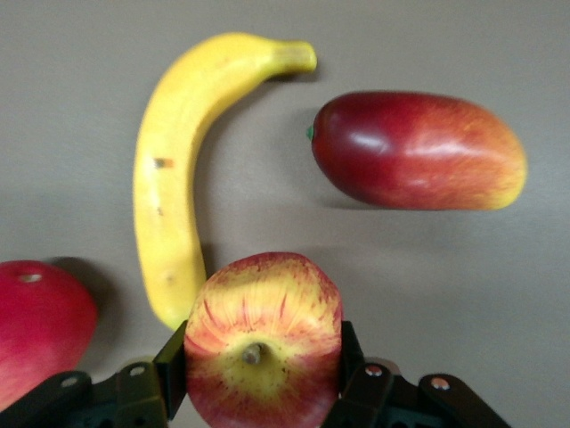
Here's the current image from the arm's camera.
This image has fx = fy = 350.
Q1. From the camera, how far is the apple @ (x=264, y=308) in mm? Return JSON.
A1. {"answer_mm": 124}

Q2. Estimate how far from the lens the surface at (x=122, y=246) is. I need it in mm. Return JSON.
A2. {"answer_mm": 231}

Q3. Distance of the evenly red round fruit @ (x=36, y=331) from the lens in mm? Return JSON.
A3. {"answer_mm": 175}

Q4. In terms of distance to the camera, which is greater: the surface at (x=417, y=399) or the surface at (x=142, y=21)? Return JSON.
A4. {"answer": "surface at (x=142, y=21)"}

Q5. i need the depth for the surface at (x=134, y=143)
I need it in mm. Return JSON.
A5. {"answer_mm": 228}

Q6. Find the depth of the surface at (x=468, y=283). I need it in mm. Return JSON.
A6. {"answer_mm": 232}

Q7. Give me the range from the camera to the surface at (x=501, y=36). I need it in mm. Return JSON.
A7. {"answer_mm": 223}

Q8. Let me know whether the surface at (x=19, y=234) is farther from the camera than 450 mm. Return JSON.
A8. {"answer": false}

